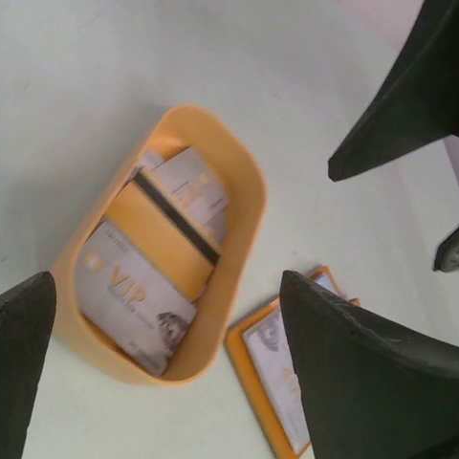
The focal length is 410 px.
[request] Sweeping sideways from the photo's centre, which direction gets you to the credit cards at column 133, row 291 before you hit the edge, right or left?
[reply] Left
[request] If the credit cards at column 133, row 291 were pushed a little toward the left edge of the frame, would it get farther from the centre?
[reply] Yes
